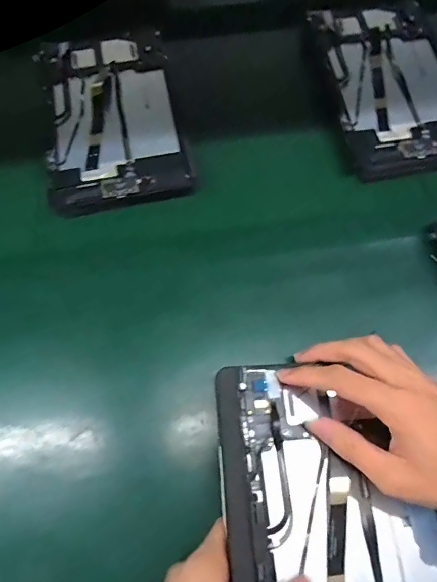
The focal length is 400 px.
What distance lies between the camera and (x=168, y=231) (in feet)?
1.76

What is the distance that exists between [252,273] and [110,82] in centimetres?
28.9

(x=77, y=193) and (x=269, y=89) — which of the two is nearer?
(x=77, y=193)

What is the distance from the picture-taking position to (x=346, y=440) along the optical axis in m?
0.30

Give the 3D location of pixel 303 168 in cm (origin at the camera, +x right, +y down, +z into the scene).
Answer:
(10.1, -14.6, 48.0)

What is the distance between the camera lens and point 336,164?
458 millimetres

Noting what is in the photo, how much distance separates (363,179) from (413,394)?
25.5 centimetres

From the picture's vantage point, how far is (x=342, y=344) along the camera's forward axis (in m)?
0.33

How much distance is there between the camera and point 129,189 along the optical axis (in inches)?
16.63

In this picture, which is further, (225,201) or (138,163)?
(225,201)

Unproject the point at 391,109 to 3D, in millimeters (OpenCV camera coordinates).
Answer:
(199, -209, 462)

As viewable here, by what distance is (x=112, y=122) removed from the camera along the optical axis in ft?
1.50

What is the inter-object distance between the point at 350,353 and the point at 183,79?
1.301 feet

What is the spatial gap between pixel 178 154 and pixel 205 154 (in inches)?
3.75

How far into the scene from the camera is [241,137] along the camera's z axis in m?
0.51

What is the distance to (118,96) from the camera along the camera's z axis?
1.553ft

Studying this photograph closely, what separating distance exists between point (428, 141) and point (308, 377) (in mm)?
310

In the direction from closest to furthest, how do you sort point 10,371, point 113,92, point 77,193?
point 77,193 < point 113,92 < point 10,371

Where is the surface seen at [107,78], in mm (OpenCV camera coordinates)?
(-131, -252, 475)

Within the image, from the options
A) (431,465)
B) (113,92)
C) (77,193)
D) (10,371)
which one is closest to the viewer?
(431,465)

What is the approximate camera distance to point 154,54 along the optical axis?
19.53 inches

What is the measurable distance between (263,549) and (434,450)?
0.14m

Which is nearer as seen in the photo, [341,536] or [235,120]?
[341,536]
